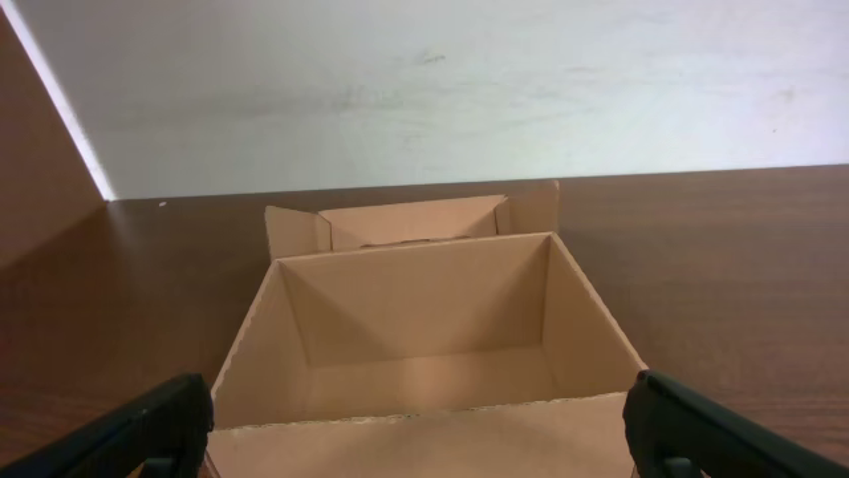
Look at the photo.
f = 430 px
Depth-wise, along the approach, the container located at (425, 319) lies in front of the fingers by 7.5 inches.
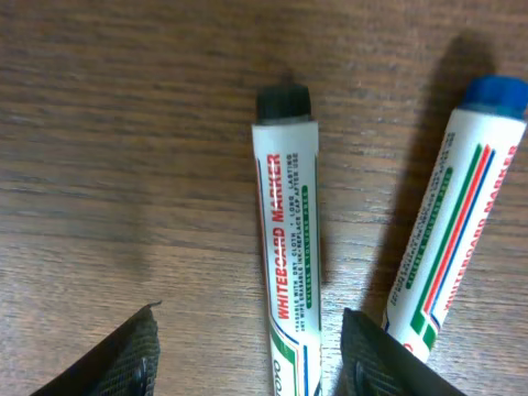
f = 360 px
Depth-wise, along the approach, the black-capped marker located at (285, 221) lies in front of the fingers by 0.2 inches.
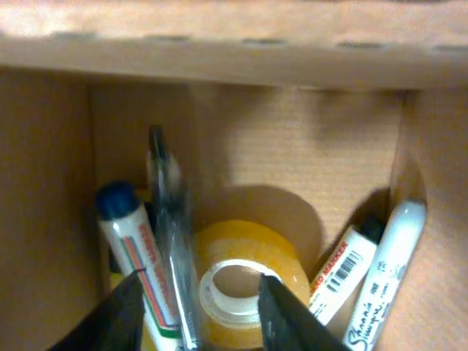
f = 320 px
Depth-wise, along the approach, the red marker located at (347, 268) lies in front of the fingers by 1.3 inches.
